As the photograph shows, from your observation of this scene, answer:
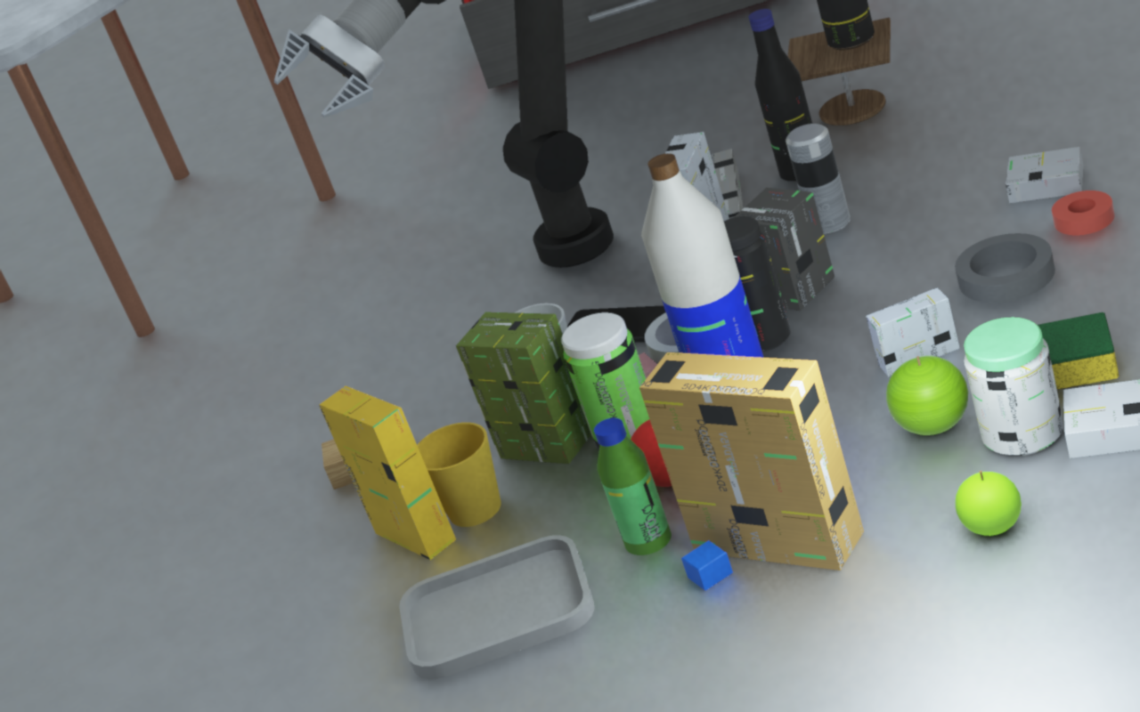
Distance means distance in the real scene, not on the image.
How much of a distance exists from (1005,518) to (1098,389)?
208 mm

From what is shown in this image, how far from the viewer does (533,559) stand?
6.573 ft

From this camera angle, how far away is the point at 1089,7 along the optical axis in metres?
2.719

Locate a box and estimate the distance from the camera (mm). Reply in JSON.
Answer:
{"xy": [387, 471], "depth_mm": 2010}

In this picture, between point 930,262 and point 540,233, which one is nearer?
point 930,262

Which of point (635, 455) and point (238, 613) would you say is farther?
point (238, 613)

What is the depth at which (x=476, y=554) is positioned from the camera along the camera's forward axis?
2.047 metres

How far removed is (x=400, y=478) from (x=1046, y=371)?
671 mm

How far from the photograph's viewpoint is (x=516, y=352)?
6.795ft

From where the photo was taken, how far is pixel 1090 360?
1959mm

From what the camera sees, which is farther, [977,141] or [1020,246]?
[977,141]

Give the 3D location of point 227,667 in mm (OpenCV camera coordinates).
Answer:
(-361, 329, 2009)

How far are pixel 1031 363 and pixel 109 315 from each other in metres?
1.497

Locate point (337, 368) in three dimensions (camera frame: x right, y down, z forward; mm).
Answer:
(-303, 17, 2486)

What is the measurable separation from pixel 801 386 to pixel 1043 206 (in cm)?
68.4

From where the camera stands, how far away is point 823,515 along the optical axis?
181.0cm

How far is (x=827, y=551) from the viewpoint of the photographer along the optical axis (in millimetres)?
1836

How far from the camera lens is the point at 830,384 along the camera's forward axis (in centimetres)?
211.8
